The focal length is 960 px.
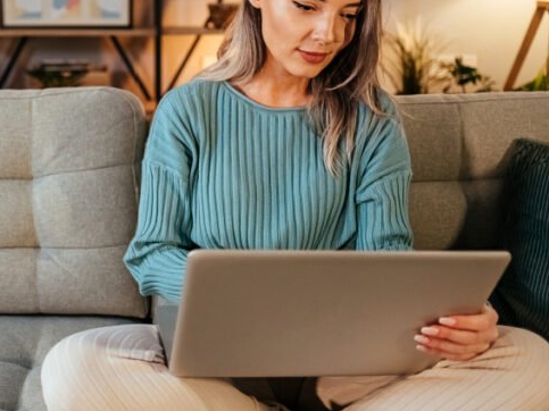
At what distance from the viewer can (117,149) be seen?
1806 millimetres

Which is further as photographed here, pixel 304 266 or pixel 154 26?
pixel 154 26

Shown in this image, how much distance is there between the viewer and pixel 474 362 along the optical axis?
56.3 inches

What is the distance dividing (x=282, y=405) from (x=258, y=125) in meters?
0.46

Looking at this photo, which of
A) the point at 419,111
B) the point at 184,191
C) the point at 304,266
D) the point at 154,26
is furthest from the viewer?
the point at 154,26

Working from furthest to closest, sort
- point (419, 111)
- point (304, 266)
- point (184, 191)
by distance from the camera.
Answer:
1. point (419, 111)
2. point (184, 191)
3. point (304, 266)

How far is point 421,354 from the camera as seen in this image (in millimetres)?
1371

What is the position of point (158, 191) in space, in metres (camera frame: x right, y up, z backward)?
(-0.19, 0.02, -1.56)

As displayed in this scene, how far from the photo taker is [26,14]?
4247mm

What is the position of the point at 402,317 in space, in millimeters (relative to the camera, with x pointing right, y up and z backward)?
(164, -145, -1272)

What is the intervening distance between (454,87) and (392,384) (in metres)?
3.37

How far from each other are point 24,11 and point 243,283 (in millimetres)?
3403

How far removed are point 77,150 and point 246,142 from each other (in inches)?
14.9

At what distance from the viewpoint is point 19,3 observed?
4242 millimetres

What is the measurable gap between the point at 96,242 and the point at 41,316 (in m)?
0.21

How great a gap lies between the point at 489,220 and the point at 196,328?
0.86 meters

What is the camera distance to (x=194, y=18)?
463 cm

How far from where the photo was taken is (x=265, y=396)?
151 cm

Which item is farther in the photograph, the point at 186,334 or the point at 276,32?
the point at 276,32

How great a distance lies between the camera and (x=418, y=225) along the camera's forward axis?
187cm

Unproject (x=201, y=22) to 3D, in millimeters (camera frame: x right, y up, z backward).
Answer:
(-355, 895, -4646)

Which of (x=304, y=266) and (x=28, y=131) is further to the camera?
(x=28, y=131)

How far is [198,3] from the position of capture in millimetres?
4627
